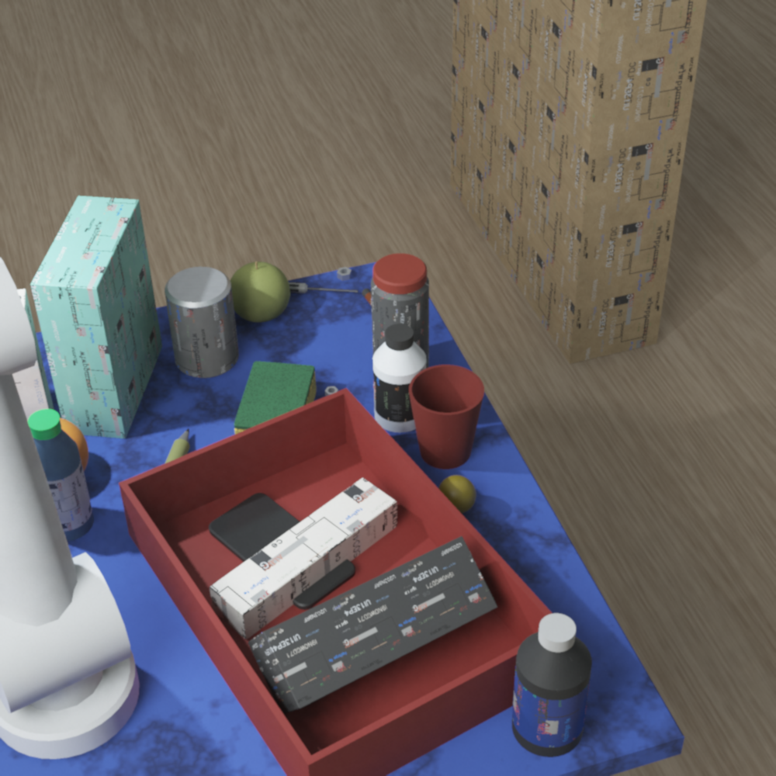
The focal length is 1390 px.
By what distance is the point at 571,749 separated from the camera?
1.21 meters

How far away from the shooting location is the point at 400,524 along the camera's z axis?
1.42m

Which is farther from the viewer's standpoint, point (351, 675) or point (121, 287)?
point (121, 287)

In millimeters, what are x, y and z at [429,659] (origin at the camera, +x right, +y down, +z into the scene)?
(38, 252, 1287)

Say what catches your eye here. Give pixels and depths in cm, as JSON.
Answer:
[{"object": "box", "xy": [303, 557], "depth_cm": 133.3}, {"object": "bottle", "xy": [551, 688], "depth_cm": 114.6}]

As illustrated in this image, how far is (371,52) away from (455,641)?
2724 millimetres

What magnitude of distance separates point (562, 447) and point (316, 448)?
1190 mm

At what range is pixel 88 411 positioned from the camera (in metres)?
1.50

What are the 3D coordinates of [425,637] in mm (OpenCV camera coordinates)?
(33, 221, 1232)

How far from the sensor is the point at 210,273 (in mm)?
1562

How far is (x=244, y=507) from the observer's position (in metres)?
1.43

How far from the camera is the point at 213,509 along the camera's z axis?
1435 millimetres

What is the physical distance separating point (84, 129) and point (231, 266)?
719mm

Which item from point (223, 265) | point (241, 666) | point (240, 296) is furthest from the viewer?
point (223, 265)

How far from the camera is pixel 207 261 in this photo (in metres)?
3.06

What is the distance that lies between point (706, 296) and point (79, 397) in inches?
69.96

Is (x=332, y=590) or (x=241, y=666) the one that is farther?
(x=332, y=590)

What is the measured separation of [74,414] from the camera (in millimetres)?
1506
